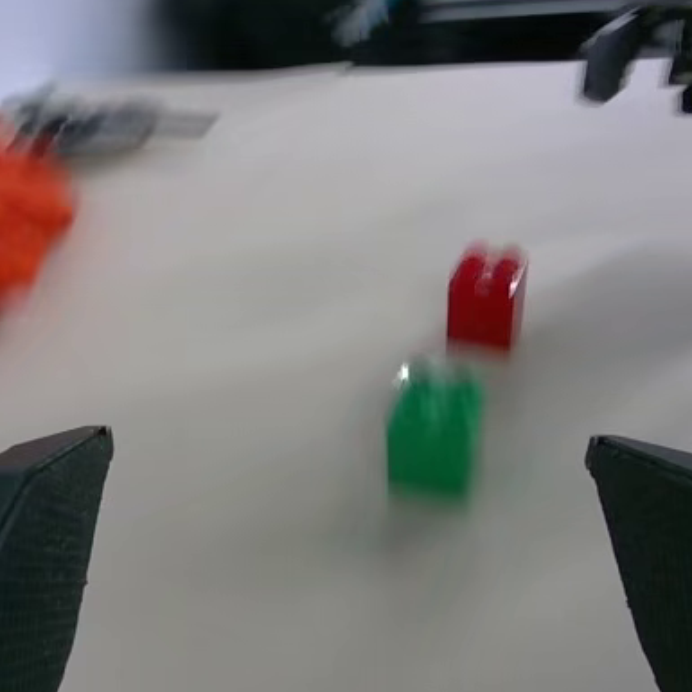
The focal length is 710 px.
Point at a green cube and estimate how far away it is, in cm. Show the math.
Pixel: (435, 416)
Opposite edges: (388, 424), (479, 434)
Size in pixels = sqrt((479 - 388)^2 + (434 - 424)^2) = 92 px
Physical size: about 3.3 cm
Depth = focal length * physical size / size in pixels = 710 * 3.3 / 92 = 25.5 cm
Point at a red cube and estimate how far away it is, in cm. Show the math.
Pixel: (487, 286)
Opposite edges: (480, 345), (492, 248)
Size in pixels = sqrt((492 - 480)^2 + (345 - 248)^2) = 98 px
Physical size: about 4.9 cm
Depth = focal length * physical size / size in pixels = 710 * 4.9 / 98 = 35.5 cm
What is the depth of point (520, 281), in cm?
33.6
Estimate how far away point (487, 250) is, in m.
0.420
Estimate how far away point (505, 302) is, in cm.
32.6
